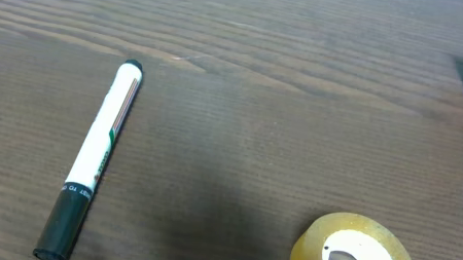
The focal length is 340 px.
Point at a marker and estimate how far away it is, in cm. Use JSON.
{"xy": [61, 231], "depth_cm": 16.0}
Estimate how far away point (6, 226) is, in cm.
16.9
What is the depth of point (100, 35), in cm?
25.7
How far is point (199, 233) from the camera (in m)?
0.176
